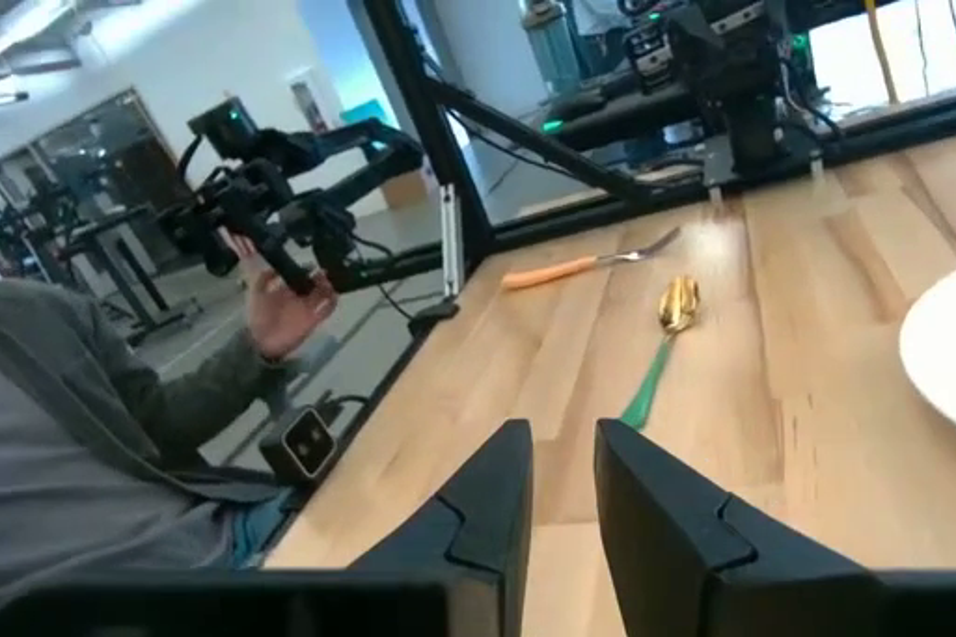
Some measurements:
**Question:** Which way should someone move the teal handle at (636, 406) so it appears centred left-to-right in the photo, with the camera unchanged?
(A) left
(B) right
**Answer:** A

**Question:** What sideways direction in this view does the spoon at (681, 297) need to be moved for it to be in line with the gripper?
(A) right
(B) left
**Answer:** B

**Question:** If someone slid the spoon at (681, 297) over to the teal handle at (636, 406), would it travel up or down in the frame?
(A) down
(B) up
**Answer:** A

